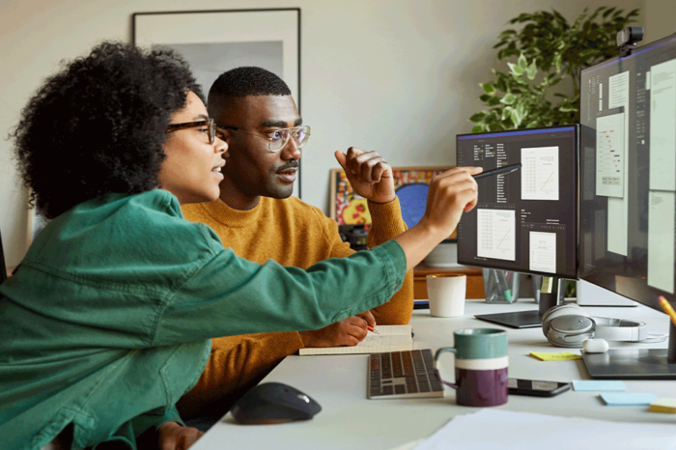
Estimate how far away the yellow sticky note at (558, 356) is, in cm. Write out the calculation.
Opposite edges: (530, 355), (581, 355)
True size parallel to the image plane ≈ 9.0 cm
Size in the image = 581 - 530 = 51 px
Focal length ≈ 640 px
Distance from the camera = focal length · true size / size in the image = 640 · 9.0 / 51 = 112.9 cm
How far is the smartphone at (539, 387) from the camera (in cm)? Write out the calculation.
Opposite edges: (508, 383), (570, 388)
True size parallel to the image plane ≈ 8.8 cm
Size in the image = √((570 - 508)² + (388 - 383)²) = 62 px
Distance from the camera = focal length · true size / size in the image = 640 · 8.8 / 62 = 90.8 cm
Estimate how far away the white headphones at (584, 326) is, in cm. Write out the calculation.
Opposite edges: (541, 325), (645, 325)
True size parallel to the image plane ≈ 19.9 cm
Size in the image = 645 - 541 = 104 px
Distance from the camera = focal length · true size / size in the image = 640 · 19.9 / 104 = 122.5 cm
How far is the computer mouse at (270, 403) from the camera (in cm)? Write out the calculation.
Opposite edges: (230, 411), (320, 406)
True size parallel to the image plane ≈ 11.2 cm
Size in the image = √((320 - 230)² + (411 - 406)²) = 90 px
Distance from the camera = focal length · true size / size in the image = 640 · 11.2 / 90 = 79.6 cm
